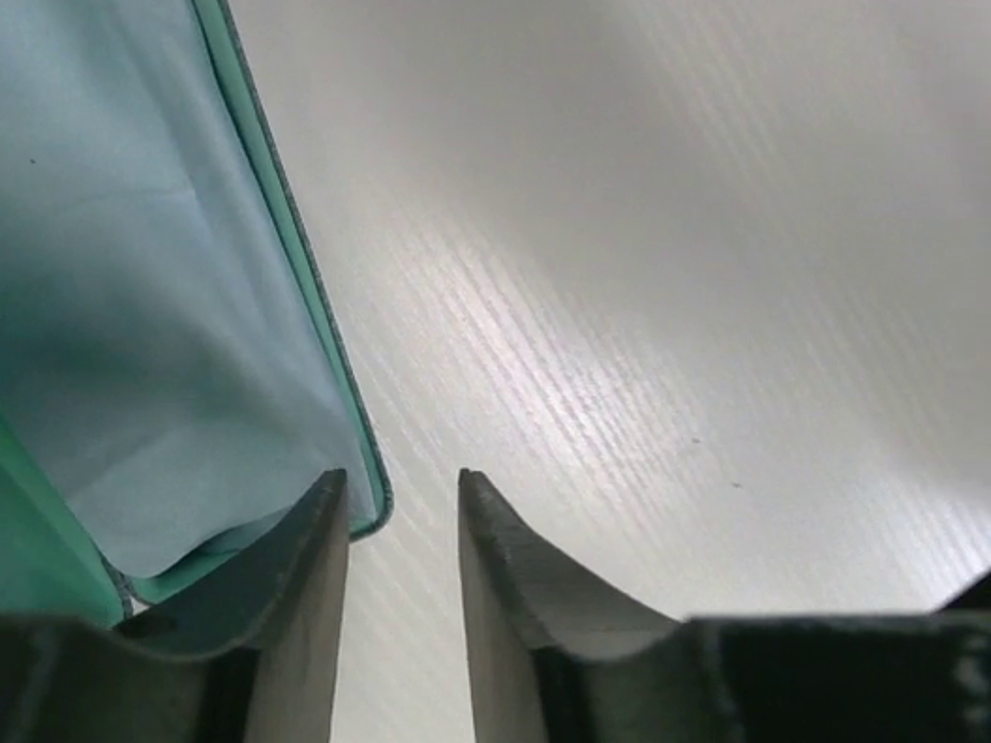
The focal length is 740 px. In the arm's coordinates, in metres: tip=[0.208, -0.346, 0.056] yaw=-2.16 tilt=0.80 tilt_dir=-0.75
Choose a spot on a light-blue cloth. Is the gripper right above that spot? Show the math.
Light-blue cloth: pixel (44, 126)
Going straight down, the gripper lands at: (376, 456)
Offset right in the image ≈ -0.075 m
Offset up in the image ≈ 0.078 m
Image right, in the arm's axes = (cos(yaw), sin(yaw)) = (cos(-2.16), sin(-2.16)) = (-0.556, -0.831)
Image up, in the arm's axes = (-sin(yaw), cos(yaw)) = (0.831, -0.556)
Move = offset right × image right + offset up × image up = -0.075 × (-0.556, -0.831) + 0.078 × (0.831, -0.556) = (0.107, 0.019) m
Target = tip + move = (0.208, -0.346) + (0.107, 0.019) = (0.315, -0.327) m
Length of the move = √(0.107² + 0.019²) = 0.109 m
Lined up (within 0.02 m)? 0.109 ≥ 0.02, so no
